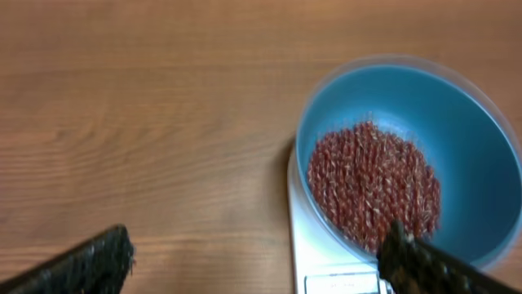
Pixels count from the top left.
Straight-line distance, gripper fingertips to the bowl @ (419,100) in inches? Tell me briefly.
Roughly 8.7 inches.

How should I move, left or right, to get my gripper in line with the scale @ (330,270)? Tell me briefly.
My answer: right.

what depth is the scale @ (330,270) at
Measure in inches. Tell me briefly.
Looks like 9.4 inches.

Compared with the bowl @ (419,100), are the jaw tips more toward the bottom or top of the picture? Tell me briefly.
The jaw tips are closer to the bottom edge than the bowl @ (419,100).

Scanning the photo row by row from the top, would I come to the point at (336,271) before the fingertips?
No.

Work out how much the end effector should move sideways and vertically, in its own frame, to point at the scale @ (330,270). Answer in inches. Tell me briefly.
It's 2.5 inches to the right and 5.2 inches down.

